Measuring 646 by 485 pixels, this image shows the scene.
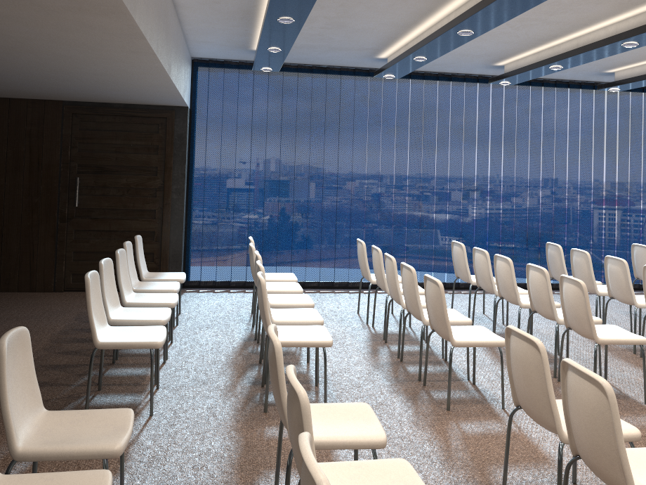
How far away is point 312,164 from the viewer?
8.57 meters

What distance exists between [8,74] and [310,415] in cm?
496

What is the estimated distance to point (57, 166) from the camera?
7.84 meters

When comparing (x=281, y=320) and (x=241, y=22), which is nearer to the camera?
(x=281, y=320)

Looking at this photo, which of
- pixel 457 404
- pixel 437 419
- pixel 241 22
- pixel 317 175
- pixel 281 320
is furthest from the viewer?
pixel 317 175

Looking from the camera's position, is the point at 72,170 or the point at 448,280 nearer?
the point at 72,170

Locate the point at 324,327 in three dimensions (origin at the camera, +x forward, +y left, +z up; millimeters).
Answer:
(4807, -8, -629)

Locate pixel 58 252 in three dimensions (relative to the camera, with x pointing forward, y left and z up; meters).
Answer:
(7.97, 3.39, -0.12)

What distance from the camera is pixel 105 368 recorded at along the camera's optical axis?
5.17 meters

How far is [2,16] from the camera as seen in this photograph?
3.32 m

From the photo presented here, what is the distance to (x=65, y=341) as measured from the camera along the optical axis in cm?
590

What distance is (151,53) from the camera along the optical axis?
4279 mm

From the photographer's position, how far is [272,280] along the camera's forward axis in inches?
267

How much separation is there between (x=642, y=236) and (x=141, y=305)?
760cm

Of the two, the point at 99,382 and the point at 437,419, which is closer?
the point at 437,419

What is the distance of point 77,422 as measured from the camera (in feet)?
9.76

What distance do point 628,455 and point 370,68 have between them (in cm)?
674

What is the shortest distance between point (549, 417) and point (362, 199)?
19.4ft

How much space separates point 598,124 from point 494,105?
1.68 metres

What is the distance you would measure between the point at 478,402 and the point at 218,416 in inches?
74.3

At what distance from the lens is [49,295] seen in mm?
7829

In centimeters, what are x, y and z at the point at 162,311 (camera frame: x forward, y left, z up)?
(517, 131, -55)

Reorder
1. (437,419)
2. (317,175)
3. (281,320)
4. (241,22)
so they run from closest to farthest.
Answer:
1. (437,419)
2. (281,320)
3. (241,22)
4. (317,175)
